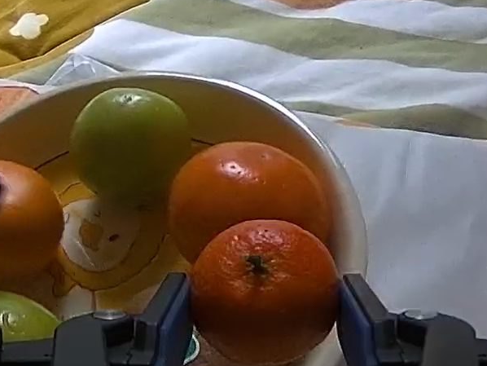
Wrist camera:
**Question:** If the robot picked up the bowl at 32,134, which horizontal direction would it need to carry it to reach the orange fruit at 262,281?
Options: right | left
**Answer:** right

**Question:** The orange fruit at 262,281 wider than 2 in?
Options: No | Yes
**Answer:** No

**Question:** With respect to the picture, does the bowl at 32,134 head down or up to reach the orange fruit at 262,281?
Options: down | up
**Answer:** down

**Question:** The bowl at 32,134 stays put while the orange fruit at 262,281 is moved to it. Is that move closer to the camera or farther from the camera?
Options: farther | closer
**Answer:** farther

